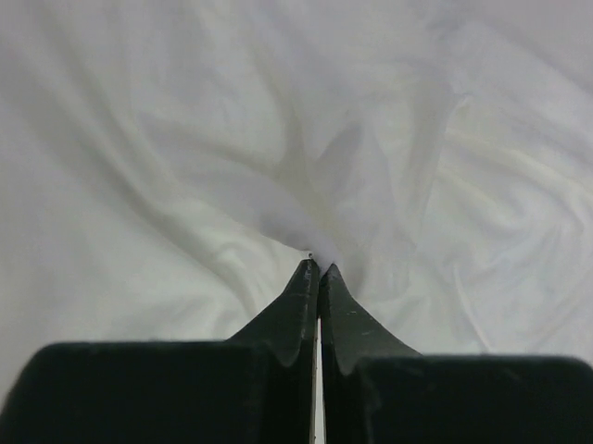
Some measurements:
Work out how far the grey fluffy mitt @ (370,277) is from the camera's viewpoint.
not visible
